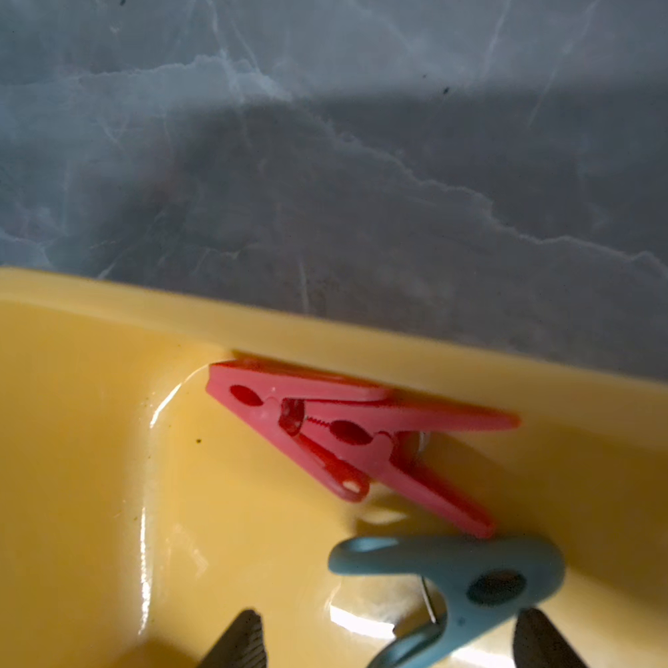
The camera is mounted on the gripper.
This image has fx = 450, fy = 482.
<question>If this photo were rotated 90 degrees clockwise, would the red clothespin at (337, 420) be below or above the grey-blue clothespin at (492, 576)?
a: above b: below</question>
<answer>a: above</answer>
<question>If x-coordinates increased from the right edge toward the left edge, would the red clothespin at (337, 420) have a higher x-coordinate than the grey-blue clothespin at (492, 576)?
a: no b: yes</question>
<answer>b: yes</answer>
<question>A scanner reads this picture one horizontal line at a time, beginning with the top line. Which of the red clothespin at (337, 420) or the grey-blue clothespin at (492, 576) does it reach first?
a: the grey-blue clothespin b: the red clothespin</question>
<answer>b: the red clothespin</answer>
